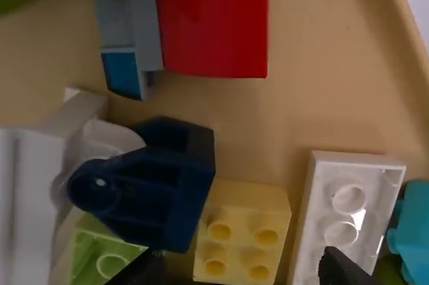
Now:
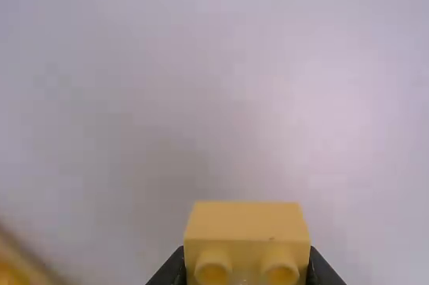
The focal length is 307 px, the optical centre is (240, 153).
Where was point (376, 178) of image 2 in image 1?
out of view
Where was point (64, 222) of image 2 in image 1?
out of view
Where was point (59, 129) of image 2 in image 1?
out of view
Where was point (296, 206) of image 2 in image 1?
moved
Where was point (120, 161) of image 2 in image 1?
out of view
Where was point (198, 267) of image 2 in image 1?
moved
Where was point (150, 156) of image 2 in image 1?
out of view
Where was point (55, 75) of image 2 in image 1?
out of view
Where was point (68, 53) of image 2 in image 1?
out of view
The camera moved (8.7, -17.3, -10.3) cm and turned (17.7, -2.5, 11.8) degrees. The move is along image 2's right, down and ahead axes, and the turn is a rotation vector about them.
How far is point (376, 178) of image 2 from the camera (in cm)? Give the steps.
Match in image 1: out of view, so can't triangulate
Depth by eye ≈ 19.5 cm
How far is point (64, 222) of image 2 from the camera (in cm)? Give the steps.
Match in image 1: out of view, so can't triangulate
Depth by eye ≈ 20.0 cm
